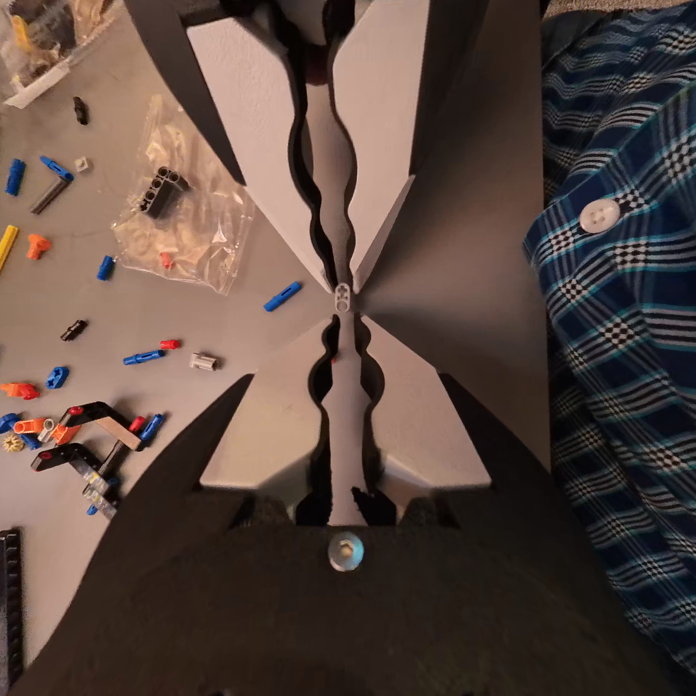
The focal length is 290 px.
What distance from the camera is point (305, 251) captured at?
0.417 ft

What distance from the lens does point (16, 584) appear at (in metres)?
0.18

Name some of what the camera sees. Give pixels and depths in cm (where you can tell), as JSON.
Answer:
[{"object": "small grey connector", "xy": [342, 297], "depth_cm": 15.7}, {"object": "black beam", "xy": [160, 192], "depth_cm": 17.3}, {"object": "grey table", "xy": [452, 241], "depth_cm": 15.8}, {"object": "blue pin", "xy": [282, 296], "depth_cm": 16.4}, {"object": "clear bag", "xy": [211, 241]}]

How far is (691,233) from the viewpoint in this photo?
75 millimetres

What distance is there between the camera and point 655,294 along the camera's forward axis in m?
0.08

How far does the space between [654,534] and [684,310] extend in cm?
13.6

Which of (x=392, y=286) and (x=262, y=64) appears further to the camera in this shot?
(x=392, y=286)

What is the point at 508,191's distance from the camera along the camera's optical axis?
155mm

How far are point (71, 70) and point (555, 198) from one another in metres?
0.31

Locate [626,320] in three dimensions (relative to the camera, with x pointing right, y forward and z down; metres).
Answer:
(0.087, 0.091, -0.009)

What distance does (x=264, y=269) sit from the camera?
0.17 m

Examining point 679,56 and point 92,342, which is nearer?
point 679,56

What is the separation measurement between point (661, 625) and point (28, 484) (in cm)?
36.1

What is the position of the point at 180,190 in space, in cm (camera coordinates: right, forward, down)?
(-10.3, 18.0, -9.7)

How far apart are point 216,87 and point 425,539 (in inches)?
5.02

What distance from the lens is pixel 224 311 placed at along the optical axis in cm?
17.4

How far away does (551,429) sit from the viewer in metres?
0.17

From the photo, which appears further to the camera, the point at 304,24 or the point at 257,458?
the point at 304,24
